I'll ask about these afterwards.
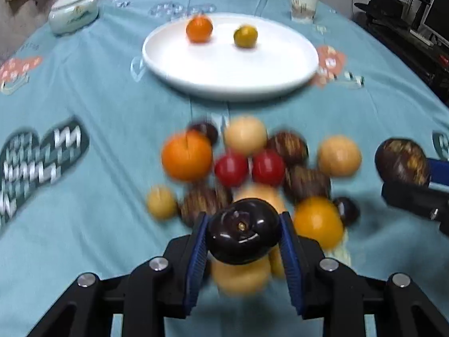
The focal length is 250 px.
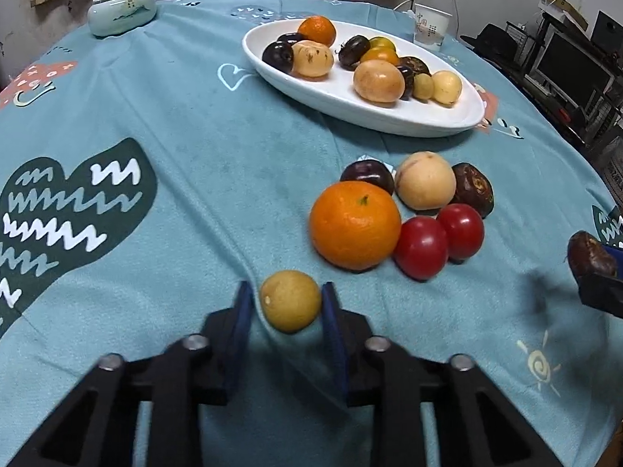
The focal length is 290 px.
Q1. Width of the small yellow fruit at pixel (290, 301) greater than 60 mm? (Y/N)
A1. N

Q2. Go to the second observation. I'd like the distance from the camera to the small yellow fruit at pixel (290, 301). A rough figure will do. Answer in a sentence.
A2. The small yellow fruit at pixel (290, 301) sits about 109 mm away.

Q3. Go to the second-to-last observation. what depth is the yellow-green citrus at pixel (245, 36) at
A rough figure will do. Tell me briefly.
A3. 353 mm from the camera.

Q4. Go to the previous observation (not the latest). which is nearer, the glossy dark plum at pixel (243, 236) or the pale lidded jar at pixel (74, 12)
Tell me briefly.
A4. The glossy dark plum is closer to the camera.

